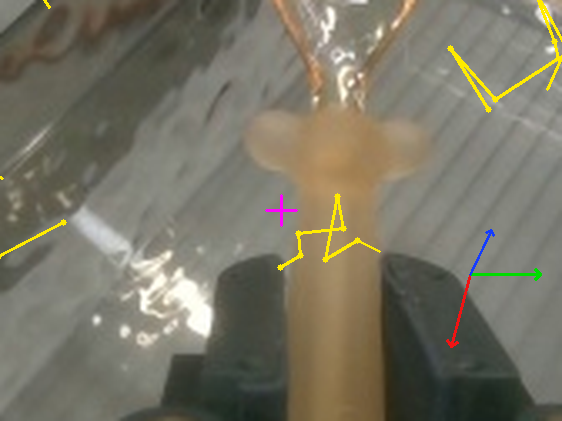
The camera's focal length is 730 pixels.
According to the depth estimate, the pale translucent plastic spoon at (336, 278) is 9 cm from the camera.
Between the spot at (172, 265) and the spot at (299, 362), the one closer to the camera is the spot at (299, 362).
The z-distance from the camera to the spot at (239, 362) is 8 cm.
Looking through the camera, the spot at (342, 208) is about 9 cm away.
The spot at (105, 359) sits 23 cm from the camera.
